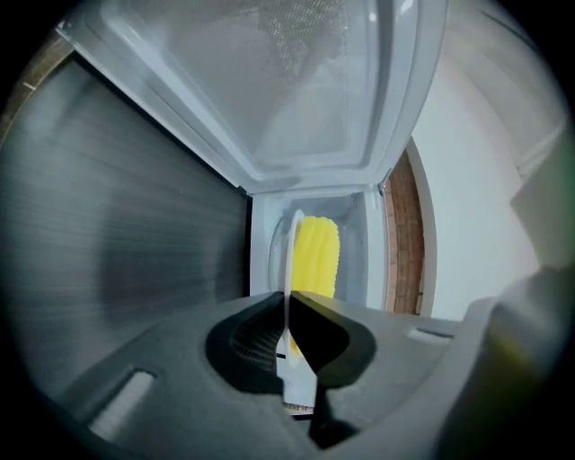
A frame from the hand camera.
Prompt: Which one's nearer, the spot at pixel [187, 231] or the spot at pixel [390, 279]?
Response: the spot at pixel [187, 231]

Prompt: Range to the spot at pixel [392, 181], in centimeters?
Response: approx. 61.1 cm

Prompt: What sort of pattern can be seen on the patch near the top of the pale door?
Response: A fine, speckled mesh-like pattern

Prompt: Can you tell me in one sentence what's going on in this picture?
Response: A gripper with black fingers reaches toward a white, box-like compartment with its door open, where a bumpy yellow object that looks like corn sits beside a thin white plate-like item.

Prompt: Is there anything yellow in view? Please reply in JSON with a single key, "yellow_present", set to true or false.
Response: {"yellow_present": true}

